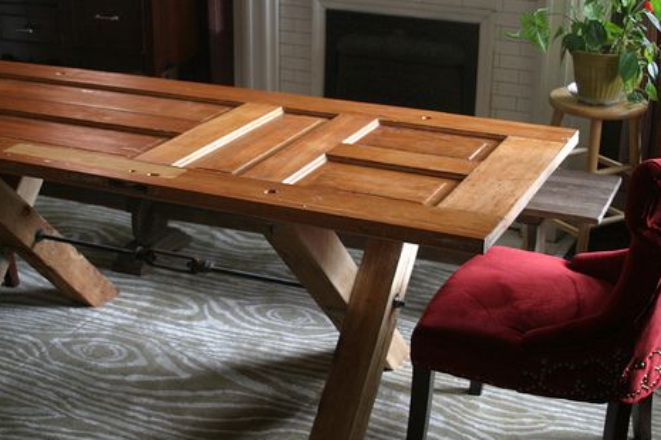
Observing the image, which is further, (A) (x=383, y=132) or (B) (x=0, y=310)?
(B) (x=0, y=310)

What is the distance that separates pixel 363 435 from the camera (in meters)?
2.58

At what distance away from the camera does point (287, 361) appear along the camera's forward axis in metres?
3.13

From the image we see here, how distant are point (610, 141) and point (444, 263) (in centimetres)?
89

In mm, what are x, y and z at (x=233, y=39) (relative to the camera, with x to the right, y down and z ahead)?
(-401, -752, 4757)

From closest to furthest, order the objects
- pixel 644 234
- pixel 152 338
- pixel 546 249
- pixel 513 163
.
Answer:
pixel 644 234 → pixel 513 163 → pixel 152 338 → pixel 546 249

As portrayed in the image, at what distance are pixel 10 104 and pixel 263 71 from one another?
6.20ft

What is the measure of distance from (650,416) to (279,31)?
2478 millimetres

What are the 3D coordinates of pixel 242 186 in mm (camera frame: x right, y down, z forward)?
(-180, -68, 2332)

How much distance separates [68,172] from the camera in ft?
7.91

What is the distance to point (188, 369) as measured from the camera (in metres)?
3.07

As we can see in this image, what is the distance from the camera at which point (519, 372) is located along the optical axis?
7.54 ft

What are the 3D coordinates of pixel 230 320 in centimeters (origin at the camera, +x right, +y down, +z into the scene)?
(-29, 30, 338)

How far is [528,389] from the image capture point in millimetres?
2313

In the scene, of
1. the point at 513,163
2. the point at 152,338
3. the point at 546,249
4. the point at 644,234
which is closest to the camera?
the point at 644,234

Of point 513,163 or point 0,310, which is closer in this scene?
point 513,163

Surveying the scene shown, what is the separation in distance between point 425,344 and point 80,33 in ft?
8.70

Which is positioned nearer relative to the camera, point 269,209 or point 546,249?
point 269,209

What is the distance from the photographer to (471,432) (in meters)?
2.81

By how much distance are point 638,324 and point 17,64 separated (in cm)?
204

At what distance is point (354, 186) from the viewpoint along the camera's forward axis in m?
2.37

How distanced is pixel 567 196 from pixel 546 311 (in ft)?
3.20

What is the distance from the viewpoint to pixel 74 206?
14.0ft
